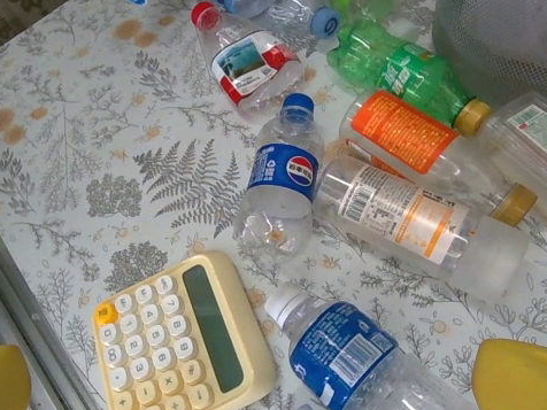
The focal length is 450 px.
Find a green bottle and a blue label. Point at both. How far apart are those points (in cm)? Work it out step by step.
Green bottle: at (371, 56), depth ≈ 41.5 cm
Blue label: at (343, 346), depth ≈ 28.3 cm
Gap in the image plane ≈ 23.0 cm
Depth gap = 41.5 - 28.3 = 13.2 cm
Straight-line distance = √(gap in the image plane² + depth gap²) = √(23.0² + 13.2²) = 26.5 cm
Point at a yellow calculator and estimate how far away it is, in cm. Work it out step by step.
Position in the image: (185, 354)
Edge pixels: (105, 384), (255, 316)
Size in pixels = √((255 - 105)² + (384 - 316)²) = 165 px
Actual size ≈ 12.7 cm
Distance from the camera = focal length · actual size / size in pixels = 450 · 12.7 / 165 = 34.6 cm
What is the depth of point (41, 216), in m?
0.471
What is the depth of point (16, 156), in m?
0.524
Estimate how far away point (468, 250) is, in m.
0.307
